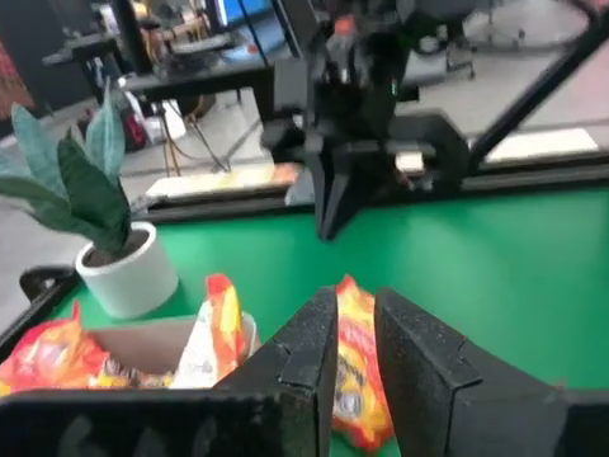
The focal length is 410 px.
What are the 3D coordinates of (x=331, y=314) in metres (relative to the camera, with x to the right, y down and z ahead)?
(0.006, 0.018, 0.087)

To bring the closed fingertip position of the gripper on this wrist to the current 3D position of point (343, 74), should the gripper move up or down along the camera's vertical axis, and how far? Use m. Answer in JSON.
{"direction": "up", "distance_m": 0.128}

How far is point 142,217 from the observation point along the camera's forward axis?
0.68 m

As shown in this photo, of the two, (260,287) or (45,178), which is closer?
(45,178)

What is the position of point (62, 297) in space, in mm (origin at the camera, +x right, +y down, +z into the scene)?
(-321, 92, 552)

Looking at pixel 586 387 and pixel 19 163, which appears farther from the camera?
pixel 19 163

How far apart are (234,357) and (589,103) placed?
129.72 inches

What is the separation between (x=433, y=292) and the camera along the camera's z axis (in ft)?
1.34

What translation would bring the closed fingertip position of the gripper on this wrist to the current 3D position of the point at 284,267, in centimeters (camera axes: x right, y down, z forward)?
(-3.7, 2.7, 39.2)

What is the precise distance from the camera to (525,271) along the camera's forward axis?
0.40 m

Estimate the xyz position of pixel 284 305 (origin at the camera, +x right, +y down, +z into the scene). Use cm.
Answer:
(-2.1, 8.3, 44.4)

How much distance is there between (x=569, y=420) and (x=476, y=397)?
0.064 ft

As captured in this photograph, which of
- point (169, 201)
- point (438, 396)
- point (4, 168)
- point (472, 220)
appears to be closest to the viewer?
point (438, 396)

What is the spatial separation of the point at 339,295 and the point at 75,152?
26.8 cm

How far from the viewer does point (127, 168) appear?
364.3cm

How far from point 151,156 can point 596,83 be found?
366.6 cm

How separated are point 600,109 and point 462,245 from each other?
2.87 meters

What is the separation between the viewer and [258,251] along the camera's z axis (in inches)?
21.30

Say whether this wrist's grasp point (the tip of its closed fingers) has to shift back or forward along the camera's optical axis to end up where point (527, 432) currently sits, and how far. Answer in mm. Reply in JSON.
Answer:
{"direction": "back", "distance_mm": 68}

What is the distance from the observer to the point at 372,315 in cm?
34.5

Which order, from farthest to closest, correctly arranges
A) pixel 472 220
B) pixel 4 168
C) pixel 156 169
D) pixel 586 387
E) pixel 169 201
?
pixel 156 169, pixel 169 201, pixel 472 220, pixel 4 168, pixel 586 387

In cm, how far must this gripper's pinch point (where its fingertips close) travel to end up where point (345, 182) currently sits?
22.2

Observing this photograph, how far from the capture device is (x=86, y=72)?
3.98 meters

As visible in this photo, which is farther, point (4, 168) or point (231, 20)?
point (231, 20)

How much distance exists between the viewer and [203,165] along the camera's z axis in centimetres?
325.0

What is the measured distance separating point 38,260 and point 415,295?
110.20 inches

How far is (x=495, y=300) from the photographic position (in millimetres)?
379
